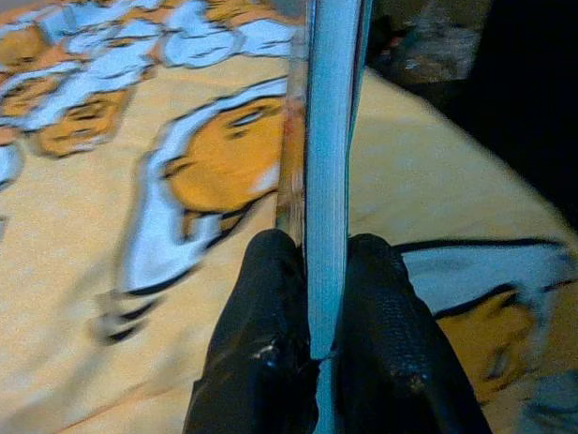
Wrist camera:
As for point column 239, row 283 and point column 414, row 222, the farther away is point column 414, row 222.
The distance from the camera to point column 432, row 41 exceeds that to point column 121, row 377 by 0.695 meters.
A straight line from point column 414, row 222 to point column 92, row 350 would be 0.226 meters long.
Measured from the camera, point column 92, row 350 is 0.236 meters away.
The z-distance from the camera to point column 117, row 416 is 0.215 meters.
The z-distance from the camera to point column 59, row 417 is 0.216 meters.
The distance from point column 239, row 283 to point column 121, row 377 is 0.195 meters.
The 3D distance between point column 432, row 41 and point column 59, row 417 comes to 1.012 meters.
